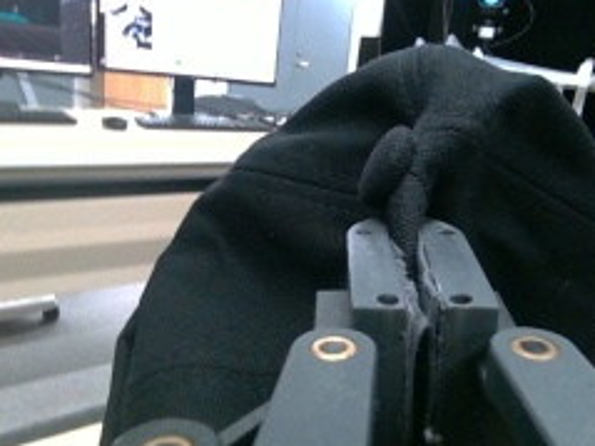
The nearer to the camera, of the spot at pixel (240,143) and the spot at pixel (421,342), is the spot at pixel (421,342).
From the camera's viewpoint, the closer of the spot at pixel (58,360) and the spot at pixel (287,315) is the spot at pixel (287,315).
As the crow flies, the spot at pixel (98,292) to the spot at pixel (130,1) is 3.5 ft.
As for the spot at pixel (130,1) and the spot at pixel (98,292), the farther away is the spot at pixel (98,292).
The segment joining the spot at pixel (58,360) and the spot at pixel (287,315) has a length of 5.7 ft.
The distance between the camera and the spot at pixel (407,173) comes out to 0.4 ft.
